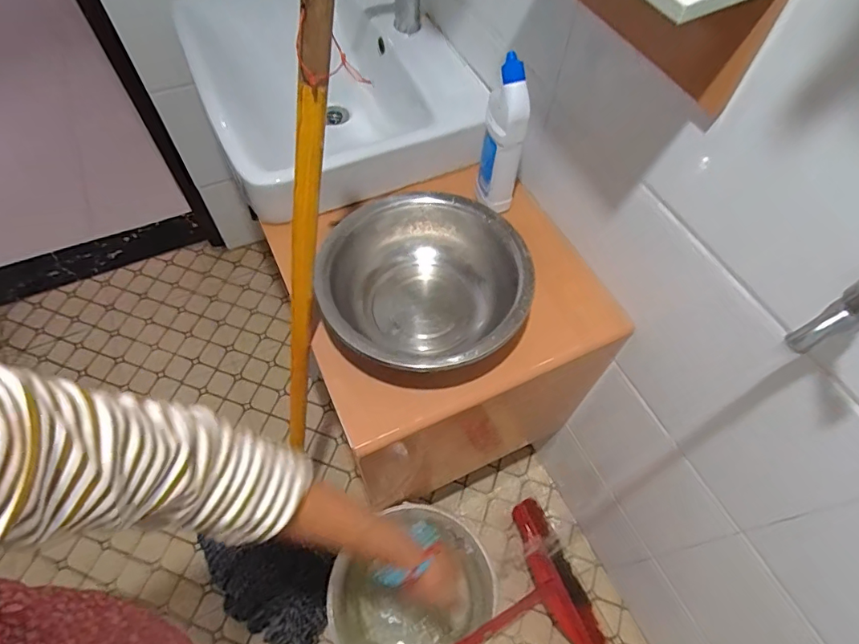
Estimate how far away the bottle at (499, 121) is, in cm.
75.0
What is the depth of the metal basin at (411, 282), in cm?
70.9
